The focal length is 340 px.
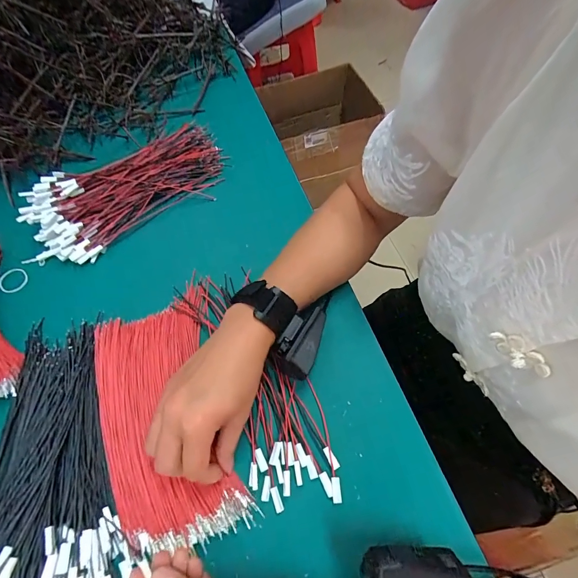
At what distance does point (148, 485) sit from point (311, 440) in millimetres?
150

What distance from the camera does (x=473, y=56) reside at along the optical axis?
0.684 ft

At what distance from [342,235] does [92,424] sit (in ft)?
1.024

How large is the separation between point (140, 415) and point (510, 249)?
0.349m

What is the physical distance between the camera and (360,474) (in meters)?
0.301

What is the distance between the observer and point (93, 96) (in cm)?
52.0

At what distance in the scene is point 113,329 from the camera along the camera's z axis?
1.233 feet

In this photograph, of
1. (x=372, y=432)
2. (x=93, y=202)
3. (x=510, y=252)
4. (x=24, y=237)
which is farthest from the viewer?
(x=24, y=237)

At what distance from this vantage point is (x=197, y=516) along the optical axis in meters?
0.286

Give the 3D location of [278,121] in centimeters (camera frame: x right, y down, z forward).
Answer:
(-4.3, -67.0, 135.4)

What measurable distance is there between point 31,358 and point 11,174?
0.976 feet

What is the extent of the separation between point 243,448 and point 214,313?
144 millimetres

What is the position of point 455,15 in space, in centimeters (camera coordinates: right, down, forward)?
(10.0, -16.4, 20.2)

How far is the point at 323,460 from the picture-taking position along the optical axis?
30.4 centimetres

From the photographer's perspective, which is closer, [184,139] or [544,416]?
[544,416]

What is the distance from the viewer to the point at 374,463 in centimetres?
31.1

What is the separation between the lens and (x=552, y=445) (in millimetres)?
252

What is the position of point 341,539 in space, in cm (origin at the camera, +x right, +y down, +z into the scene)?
(4.3, 20.5, 27.6)

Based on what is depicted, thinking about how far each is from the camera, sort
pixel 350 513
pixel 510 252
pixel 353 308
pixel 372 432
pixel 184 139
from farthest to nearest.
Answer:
pixel 184 139, pixel 353 308, pixel 372 432, pixel 350 513, pixel 510 252

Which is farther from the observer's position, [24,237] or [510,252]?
[24,237]

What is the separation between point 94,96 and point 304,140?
707mm

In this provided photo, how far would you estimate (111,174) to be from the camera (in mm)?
448

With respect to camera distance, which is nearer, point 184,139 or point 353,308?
point 353,308
